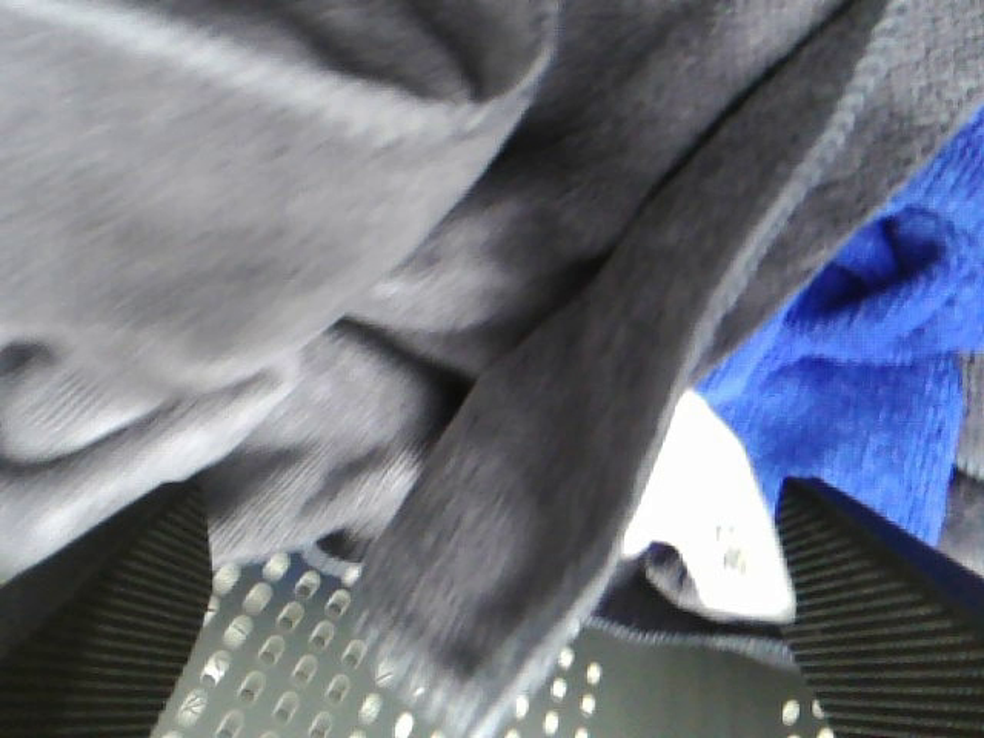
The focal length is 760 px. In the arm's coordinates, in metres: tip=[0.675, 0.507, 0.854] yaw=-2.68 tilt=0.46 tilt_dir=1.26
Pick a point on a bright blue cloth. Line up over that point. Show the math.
Bright blue cloth: pixel (861, 371)
Spot straight below the gripper: (494, 520)
Gap right in the image ~ 0.055 m
Gap up in the image ~ 0.004 m
Image right, in the arm's axes = (cos(yaw), sin(yaw)) = (cos(-2.68), sin(-2.68)) = (-0.895, -0.445)
Image up, in the arm's axes = (-sin(yaw), cos(yaw)) = (0.445, -0.895)
Move = gap right * image right + gap up * image up = 0.055 * (-0.895, -0.445) + 0.004 * (0.445, -0.895) = (-0.047, -0.028) m
Target = tip + move = (0.675, 0.507) + (-0.047, -0.028) = (0.628, 0.479) m
Length of the move = sqrt((-0.047)**2 + (-0.028)**2) = 0.055 m
Already lined up (within 0.02 m)? 0.055 >= 0.02, so no
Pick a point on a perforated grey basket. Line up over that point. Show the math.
Perforated grey basket: pixel (294, 677)
Spot straight below the gripper: (494, 520)
Gap right in the image ~ -0.053 m
Gap up in the image ~ -0.096 m
Image right, in the arm's axes = (cos(yaw), sin(yaw)) = (cos(-2.68), sin(-2.68)) = (-0.895, -0.445)
Image up, in the arm's axes = (-sin(yaw), cos(yaw)) = (0.445, -0.895)
Move = gap right * image right + gap up * image up = -0.053 * (-0.895, -0.445) + (-0.096) * (0.445, -0.895) = (0.005, 0.110) m
Target = tip + move = (0.675, 0.507) + (0.005, 0.110) = (0.680, 0.617) m
Length of the move = sqrt(0.005**2 + 0.110**2) = 0.110 m
Already lined up (within 0.02 m)? 0.110 >= 0.02, so no
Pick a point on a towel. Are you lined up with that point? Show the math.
Towel: pixel (508, 386)
Spot straight below the gripper: (494, 520)
Gap right in the image ~ -0.008 m
Gap up in the image ~ 0.003 m
Image right, in the arm's axes = (cos(yaw), sin(yaw)) = (cos(-2.68), sin(-2.68)) = (-0.895, -0.445)
Image up, in the arm's axes = (-sin(yaw), cos(yaw)) = (0.445, -0.895)
Move = gap right * image right + gap up * image up = -0.008 * (-0.895, -0.445) + 0.003 * (0.445, -0.895) = (0.008, 0.001) m
Target = tip + move = (0.675, 0.507) + (0.008, 0.001) = (0.683, 0.508) m
Length of the move = sqrt(0.008**2 + 0.001**2) = 0.008 m
Lined up (within 0.02 m)? 0.008 < 0.02, so yes
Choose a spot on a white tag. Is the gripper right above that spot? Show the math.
White tag: pixel (700, 509)
Spot straight below the gripper: (494, 520)
Gap right in the image ~ 0.030 m
Gap up in the image ~ 0.011 m
Image right, in the arm's axes = (cos(yaw), sin(yaw)) = (cos(-2.68), sin(-2.68)) = (-0.895, -0.445)
Image up, in the arm's axes = (-sin(yaw), cos(yaw)) = (0.445, -0.895)
Move = gap right * image right + gap up * image up = 0.030 * (-0.895, -0.445) + 0.011 * (0.445, -0.895) = (-0.022, -0.023) m
Target = tip + move = (0.675, 0.507) + (-0.022, -0.023) = (0.653, 0.484) m
Length of the move = sqrt((-0.022)**2 + (-0.023)**2) = 0.032 m
Lined up (within 0.02 m)? 0.032 >= 0.02, so no
